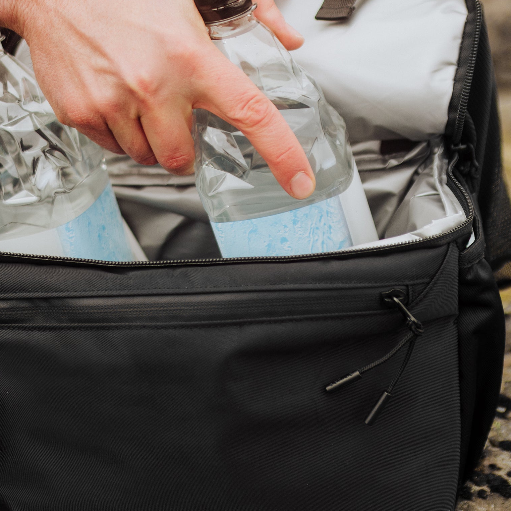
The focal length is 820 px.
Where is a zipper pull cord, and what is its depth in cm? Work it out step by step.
Pixel: (403, 342)
Edges: (363, 420), (403, 291)
Span in the image = √((403 - 363)² + (420 - 291)²) = 135 px
Actual span ≈ 6.3 cm
Distance = focal length · actual span / span in the image = 820 · 6.3 / 135 = 38.3 cm
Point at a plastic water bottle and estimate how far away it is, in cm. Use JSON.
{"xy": [240, 163], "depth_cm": 47.2}
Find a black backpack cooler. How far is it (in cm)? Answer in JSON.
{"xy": [252, 338], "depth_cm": 38.2}
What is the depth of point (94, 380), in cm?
38.8
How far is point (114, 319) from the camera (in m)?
0.388
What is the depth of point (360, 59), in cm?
47.6
